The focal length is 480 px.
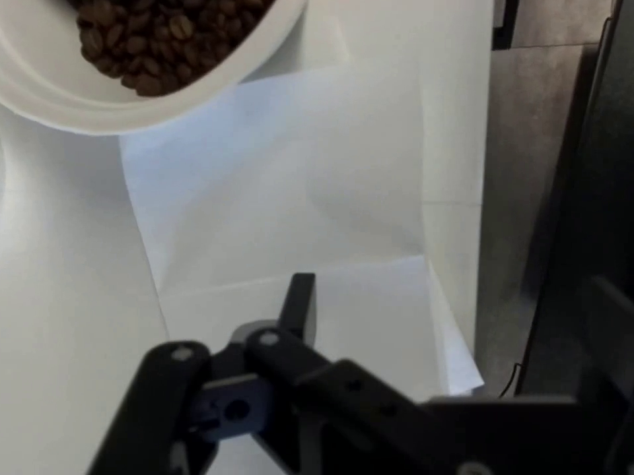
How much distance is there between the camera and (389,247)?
0.187 metres

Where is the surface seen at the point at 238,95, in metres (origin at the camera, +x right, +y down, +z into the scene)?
(-0.033, -0.059, 0.205)

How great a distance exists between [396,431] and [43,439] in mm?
229

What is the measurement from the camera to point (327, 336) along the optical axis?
19.5 cm

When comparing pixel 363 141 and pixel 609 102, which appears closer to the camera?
pixel 363 141

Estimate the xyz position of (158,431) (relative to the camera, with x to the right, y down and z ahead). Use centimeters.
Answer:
(-2.8, 3.4, 8.7)

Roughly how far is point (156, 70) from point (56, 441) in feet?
0.588

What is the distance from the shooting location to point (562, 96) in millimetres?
882

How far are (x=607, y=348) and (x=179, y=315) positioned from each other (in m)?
0.166

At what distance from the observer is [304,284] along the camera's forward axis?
147 millimetres

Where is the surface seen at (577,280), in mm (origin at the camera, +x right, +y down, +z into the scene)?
(141, 23, 253)

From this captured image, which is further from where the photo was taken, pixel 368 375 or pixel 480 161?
pixel 480 161

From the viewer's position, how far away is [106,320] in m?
0.230

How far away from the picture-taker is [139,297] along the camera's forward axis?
0.736 ft

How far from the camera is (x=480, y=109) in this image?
17.6cm

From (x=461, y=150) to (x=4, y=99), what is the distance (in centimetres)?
16.5

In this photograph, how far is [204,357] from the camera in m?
0.109

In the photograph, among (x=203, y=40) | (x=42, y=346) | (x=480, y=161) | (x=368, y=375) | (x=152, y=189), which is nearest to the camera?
(x=368, y=375)

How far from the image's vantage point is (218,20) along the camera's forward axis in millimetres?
194

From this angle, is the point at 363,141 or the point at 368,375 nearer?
the point at 368,375

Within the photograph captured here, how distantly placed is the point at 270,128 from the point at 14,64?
0.100m

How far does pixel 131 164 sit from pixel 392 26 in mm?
128

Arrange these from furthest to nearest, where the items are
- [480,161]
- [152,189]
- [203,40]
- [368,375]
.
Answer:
[152,189] > [203,40] > [480,161] > [368,375]
